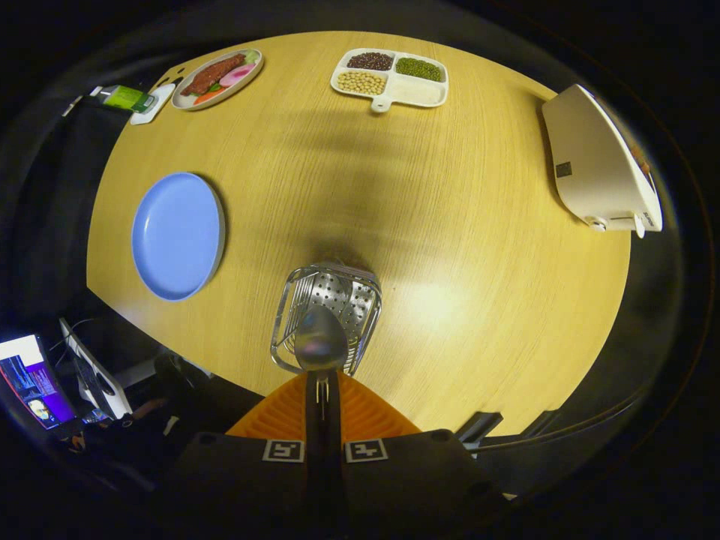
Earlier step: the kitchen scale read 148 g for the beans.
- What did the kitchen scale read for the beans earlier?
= The kitchen scale read 148 g for the beans.
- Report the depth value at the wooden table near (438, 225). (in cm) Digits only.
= 25.8
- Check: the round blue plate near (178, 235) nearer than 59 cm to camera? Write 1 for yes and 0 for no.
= 1
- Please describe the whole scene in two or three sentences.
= A light wooden table holds a blue plate, a dish of food, a white divided dish with beans, a metal wire basket and a white appliance. An orange gripper reaches in from the bottom of the view with a metal utensil. The area around the table is dark, with a lit screen at the lower left.
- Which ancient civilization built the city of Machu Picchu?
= Machu Picchu was built by the Inca civilization.
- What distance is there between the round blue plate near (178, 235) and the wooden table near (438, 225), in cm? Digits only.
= 35.7
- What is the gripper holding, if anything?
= A metal spoon or ladle
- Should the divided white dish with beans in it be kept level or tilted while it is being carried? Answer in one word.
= Level
